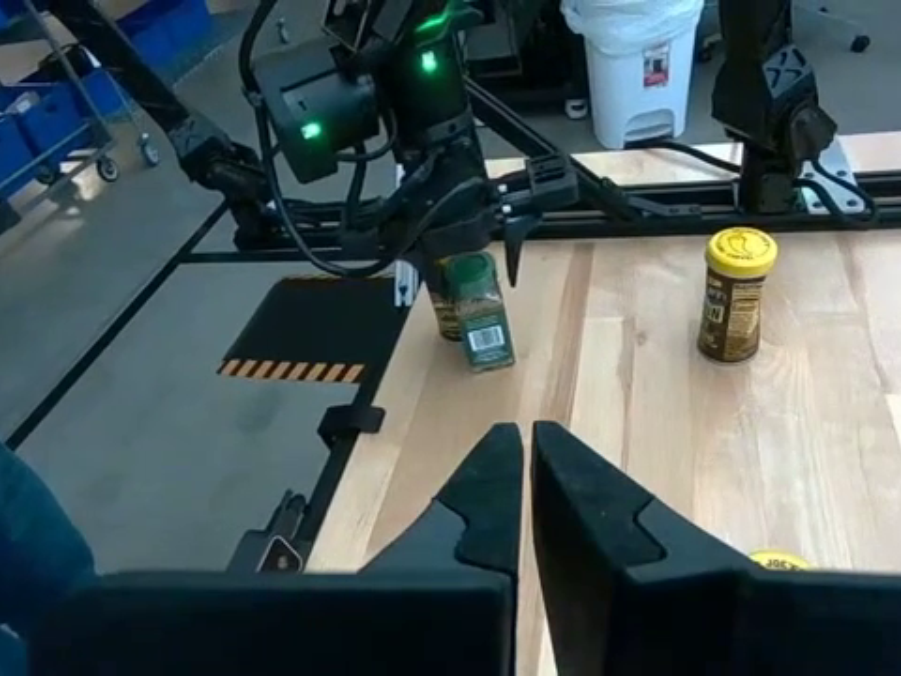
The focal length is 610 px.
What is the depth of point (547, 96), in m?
2.601
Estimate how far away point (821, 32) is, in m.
2.725
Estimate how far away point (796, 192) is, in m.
0.604
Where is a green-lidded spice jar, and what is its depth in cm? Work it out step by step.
Pixel: (472, 275)
Opposite edges: (456, 317), (504, 306)
Size in pixels = √((504 - 456)² + (317 - 306)²) = 49 px
Real size ≈ 4.1 cm
Depth = focal length · real size / size in pixels = 610 · 4.1 / 49 = 51.0 cm
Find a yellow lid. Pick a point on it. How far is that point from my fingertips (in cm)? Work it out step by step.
Where the fingertips would meet: at (523, 444), depth ≈ 10.9 cm
Yellow lid: at (744, 250), depth ≈ 44.7 cm
Ahead = object depth - fingertip depth = 44.7 - 10.9 = 33.8 cm
Right of the fingertips ≈ 19.6 cm
Down from the fingertips ≈ -8.5 cm
Straight-line distance = √(ahead² + right² + down²) = √(33.8² + 19.6² + (-8.5)²) = 40.0 cm
